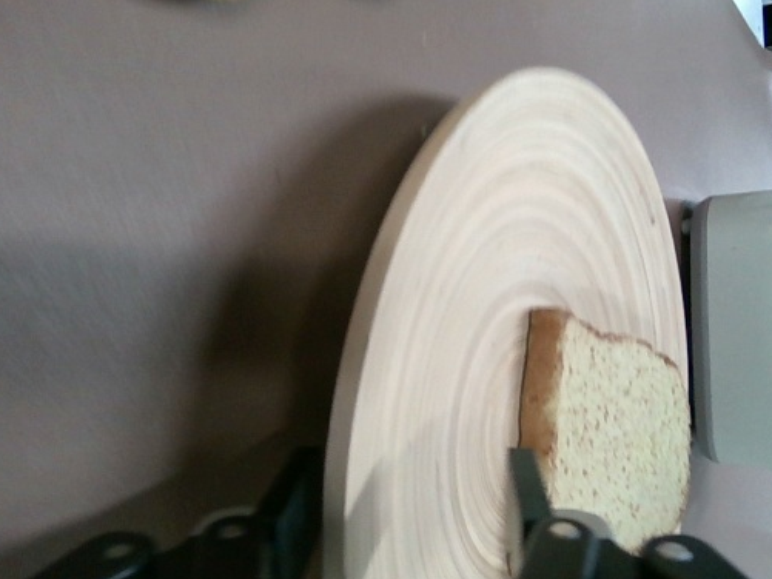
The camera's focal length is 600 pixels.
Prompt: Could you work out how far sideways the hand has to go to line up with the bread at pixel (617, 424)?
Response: Roughly 8.9 centimetres to the right for the bread at pixel (617, 424).

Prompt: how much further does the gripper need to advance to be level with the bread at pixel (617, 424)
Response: That'd be 11.9 centimetres.

